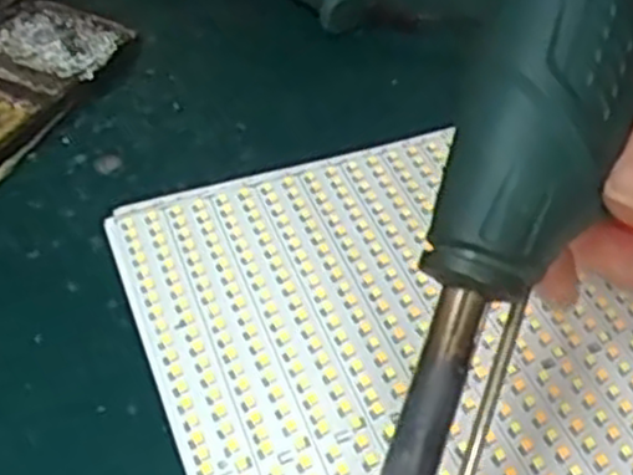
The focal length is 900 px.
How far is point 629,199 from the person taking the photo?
0.678 ft

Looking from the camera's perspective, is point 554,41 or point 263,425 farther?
point 263,425

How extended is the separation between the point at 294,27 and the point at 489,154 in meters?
0.286

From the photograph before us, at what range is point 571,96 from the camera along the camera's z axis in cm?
20.7

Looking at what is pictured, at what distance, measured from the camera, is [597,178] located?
0.704ft

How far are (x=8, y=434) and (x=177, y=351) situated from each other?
6.4 cm

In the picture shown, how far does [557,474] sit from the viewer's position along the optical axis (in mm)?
265

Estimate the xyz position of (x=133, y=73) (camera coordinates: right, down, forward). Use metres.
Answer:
(-0.091, -0.082, 0.451)

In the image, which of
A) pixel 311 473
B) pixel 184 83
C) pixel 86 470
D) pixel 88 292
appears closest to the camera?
pixel 311 473

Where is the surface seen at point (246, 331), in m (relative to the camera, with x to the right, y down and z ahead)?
(-0.023, 0.031, 0.306)

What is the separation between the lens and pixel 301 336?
0.305m

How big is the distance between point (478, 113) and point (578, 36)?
0.102 ft

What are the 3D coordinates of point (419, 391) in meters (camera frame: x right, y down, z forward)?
(0.025, 0.036, 0.215)

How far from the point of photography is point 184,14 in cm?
48.7

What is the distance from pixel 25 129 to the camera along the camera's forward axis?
0.406m

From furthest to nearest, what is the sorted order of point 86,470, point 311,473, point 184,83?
point 184,83 → point 86,470 → point 311,473

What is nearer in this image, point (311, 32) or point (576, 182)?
point (576, 182)

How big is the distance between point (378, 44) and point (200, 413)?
0.826ft

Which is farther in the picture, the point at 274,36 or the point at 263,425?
the point at 274,36

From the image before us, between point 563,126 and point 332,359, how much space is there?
0.124 meters

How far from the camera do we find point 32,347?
1.102ft

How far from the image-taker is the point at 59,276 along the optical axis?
36.0 cm

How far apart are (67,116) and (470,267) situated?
0.890 feet
